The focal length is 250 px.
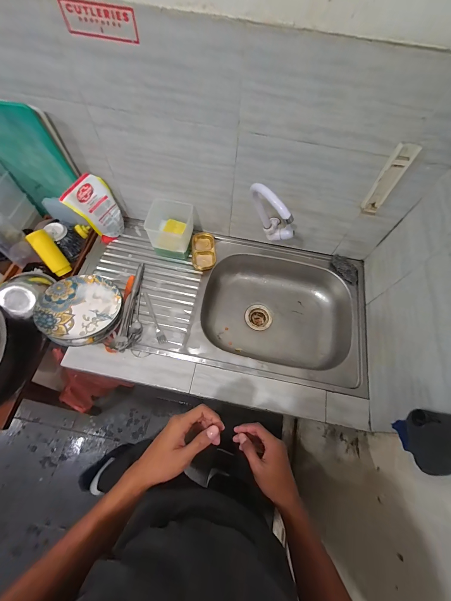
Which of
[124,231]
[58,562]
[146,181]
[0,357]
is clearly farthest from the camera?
[124,231]

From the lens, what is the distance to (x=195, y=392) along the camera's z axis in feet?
2.399

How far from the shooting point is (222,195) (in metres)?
0.811

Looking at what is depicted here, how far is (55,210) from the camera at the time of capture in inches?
36.94

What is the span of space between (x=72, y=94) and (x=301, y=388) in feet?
3.239

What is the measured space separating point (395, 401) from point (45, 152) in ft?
3.929

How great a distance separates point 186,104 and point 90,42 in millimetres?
216

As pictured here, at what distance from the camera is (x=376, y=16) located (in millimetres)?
422

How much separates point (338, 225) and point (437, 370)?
48.6 cm

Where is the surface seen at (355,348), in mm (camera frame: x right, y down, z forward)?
(415, 153, 810)

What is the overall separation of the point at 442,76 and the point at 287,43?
0.963 feet

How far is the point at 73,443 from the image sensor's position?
132.5 centimetres

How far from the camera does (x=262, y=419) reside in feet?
4.471

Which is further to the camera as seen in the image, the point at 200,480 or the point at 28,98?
the point at 200,480

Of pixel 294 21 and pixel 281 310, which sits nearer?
pixel 294 21

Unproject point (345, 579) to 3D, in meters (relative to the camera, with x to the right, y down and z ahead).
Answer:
(0.325, 0.753, 0.686)

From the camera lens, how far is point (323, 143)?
60.2cm

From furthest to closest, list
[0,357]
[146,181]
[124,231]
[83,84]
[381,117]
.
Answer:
[124,231] → [146,181] → [0,357] → [83,84] → [381,117]

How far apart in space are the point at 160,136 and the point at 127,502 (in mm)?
795

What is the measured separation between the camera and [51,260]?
2.782 ft

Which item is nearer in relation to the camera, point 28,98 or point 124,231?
point 28,98

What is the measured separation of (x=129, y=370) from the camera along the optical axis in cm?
76.5

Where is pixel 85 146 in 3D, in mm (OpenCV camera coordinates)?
(-409, -450, 740)
